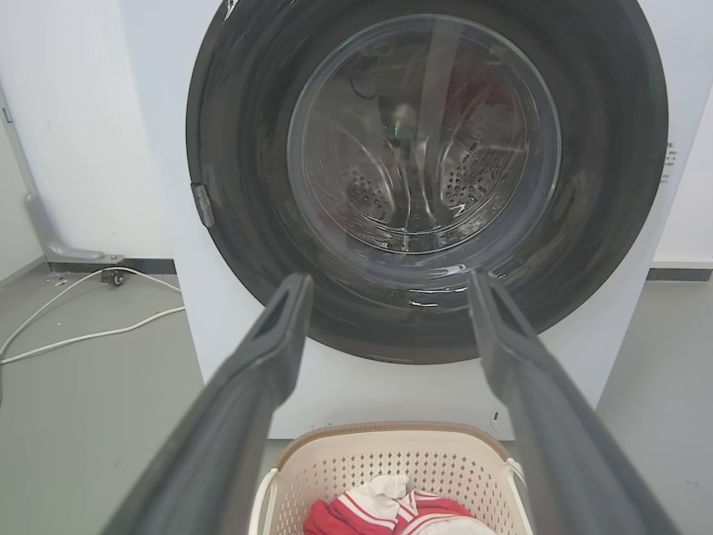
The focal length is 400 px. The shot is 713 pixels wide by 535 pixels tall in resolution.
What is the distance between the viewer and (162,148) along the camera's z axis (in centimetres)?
45.4

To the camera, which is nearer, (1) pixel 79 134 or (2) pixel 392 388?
(2) pixel 392 388

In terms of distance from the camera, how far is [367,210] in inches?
20.62

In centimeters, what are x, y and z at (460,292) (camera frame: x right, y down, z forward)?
(13.0, 3.2, 49.6)

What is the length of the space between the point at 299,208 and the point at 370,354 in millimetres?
207

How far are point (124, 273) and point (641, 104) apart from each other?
132.3 centimetres

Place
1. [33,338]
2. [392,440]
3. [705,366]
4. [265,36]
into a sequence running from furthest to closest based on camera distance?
1. [33,338]
2. [705,366]
3. [392,440]
4. [265,36]

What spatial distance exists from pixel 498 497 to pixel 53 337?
41.38 inches

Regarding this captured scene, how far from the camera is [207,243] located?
50.5cm

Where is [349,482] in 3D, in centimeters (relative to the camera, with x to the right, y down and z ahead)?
(-1.1, 30.5, 57.1)

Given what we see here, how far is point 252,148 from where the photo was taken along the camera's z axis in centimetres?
43.3

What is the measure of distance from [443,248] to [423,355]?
0.470ft

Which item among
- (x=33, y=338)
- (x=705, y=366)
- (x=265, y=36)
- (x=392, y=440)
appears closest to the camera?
(x=265, y=36)

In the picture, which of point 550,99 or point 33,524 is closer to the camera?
point 550,99

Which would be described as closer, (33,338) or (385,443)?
(385,443)

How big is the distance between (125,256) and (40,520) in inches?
30.74

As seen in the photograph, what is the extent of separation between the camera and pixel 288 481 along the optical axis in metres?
0.515

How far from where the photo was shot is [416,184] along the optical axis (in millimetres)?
500

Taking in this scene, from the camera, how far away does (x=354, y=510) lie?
540 mm

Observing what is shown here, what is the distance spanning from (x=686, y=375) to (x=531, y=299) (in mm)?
638

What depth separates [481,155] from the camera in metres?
0.466

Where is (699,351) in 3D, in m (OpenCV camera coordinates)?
(0.807, 0.201, 0.849)

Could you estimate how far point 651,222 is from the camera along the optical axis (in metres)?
0.445
